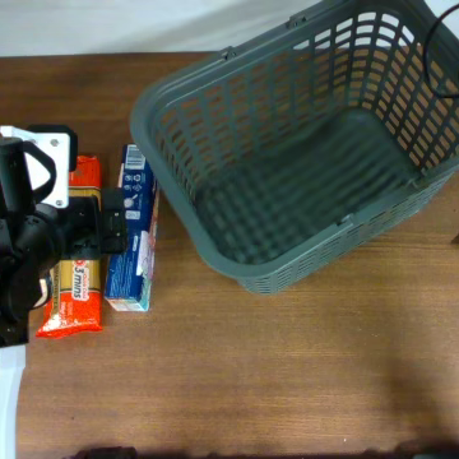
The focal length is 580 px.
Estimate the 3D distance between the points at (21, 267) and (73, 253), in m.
0.153
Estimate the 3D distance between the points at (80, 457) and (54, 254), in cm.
31.1
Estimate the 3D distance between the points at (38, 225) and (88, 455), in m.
0.334
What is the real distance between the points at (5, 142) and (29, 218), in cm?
8.5
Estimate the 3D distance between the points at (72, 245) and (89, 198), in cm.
5.2
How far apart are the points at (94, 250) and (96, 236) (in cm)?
1.5
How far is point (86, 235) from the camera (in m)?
0.564
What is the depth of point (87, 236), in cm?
56.5
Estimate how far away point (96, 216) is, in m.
0.559
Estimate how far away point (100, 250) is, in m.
0.569
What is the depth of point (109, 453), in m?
0.698
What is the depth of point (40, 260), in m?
0.478
